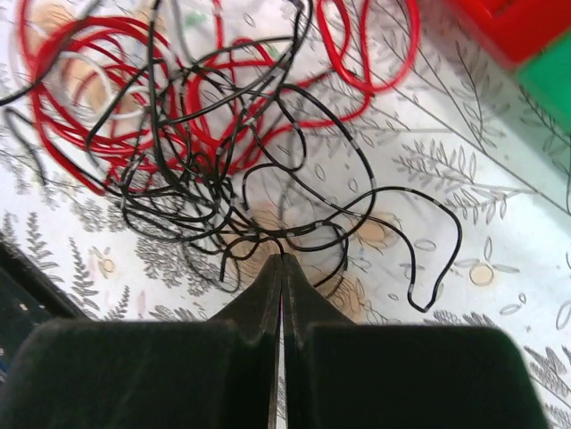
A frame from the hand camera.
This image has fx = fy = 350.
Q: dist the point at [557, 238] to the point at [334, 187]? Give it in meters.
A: Around 0.089 m, point to point.
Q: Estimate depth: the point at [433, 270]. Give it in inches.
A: 5.9 in.
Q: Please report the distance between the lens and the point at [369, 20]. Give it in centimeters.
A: Depth: 13.7 cm.
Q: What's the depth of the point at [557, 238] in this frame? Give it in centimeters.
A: That's 13.5 cm.
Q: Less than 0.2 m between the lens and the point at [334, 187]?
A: Yes
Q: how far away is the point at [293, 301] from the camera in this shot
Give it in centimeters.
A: The camera is 9.3 cm from the point at [293, 301].
